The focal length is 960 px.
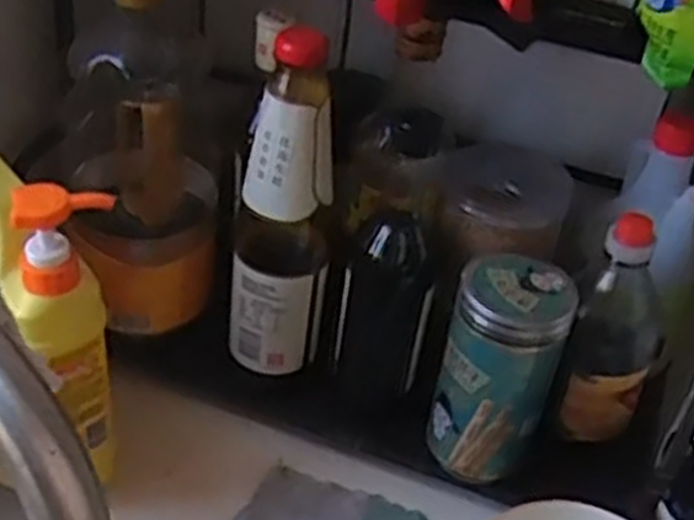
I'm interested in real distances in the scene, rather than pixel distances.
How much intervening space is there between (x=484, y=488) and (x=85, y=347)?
29.7 cm

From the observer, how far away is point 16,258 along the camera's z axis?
1.788ft

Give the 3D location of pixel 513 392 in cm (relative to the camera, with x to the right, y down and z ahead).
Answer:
(10.6, 8.5, 61.5)

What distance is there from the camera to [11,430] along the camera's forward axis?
278 mm

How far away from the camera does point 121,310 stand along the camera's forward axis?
2.299 ft

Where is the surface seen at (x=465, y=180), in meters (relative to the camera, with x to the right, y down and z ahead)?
(0.080, -0.054, 0.647)

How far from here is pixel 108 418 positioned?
633 mm

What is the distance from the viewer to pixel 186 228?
2.289 feet

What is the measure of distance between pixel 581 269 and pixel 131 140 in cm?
32.2

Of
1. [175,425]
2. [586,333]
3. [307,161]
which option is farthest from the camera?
[175,425]

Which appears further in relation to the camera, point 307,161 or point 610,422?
point 610,422

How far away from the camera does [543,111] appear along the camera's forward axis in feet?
2.413

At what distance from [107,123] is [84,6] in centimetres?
11.0

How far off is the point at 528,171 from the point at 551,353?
0.137m

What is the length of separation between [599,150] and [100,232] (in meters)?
0.377

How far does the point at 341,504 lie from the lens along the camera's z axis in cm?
68.1

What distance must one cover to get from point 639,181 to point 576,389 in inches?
6.05

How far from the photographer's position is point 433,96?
0.770 m

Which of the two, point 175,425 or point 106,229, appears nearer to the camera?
point 106,229

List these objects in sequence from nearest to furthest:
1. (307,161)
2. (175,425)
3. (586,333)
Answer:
(307,161) < (586,333) < (175,425)

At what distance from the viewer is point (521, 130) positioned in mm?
759

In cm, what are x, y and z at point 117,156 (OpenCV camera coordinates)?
(-15.5, -7.0, 64.0)
